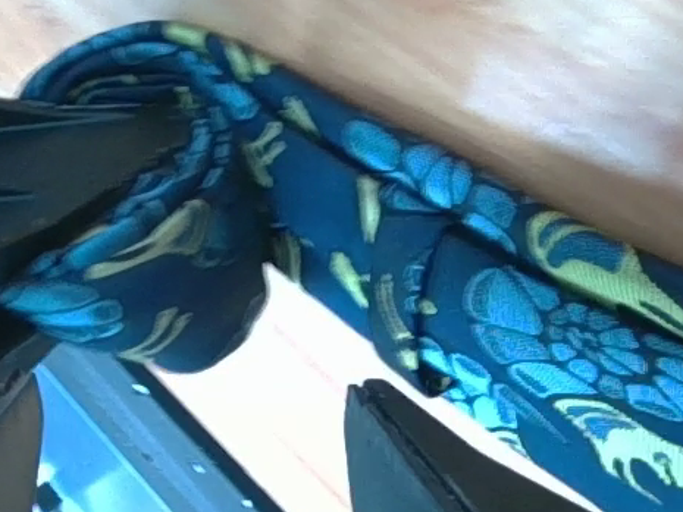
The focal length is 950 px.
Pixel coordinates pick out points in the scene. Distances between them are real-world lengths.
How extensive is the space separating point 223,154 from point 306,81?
2.5cm

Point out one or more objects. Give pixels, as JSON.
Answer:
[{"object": "tie", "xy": [586, 341]}]

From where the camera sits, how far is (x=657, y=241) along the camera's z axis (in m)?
0.140

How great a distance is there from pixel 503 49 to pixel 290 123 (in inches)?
2.09

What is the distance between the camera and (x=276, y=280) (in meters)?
0.241

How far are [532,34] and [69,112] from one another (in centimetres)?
10.2

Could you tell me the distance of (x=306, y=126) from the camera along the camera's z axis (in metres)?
0.178

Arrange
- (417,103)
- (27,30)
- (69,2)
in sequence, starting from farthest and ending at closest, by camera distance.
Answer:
(27,30), (69,2), (417,103)

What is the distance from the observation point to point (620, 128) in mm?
133

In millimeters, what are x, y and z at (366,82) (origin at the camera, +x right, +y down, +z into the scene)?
(4, -30, 167)

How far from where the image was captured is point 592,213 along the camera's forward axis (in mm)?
146

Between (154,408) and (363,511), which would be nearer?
(363,511)

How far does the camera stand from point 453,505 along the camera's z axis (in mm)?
93

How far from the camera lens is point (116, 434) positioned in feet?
1.615

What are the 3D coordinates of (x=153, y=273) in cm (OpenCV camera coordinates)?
(-3.8, 0.3, 18.5)

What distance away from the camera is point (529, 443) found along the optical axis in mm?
167

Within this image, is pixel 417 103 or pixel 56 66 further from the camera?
pixel 56 66

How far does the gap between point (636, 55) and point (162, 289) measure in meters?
0.101
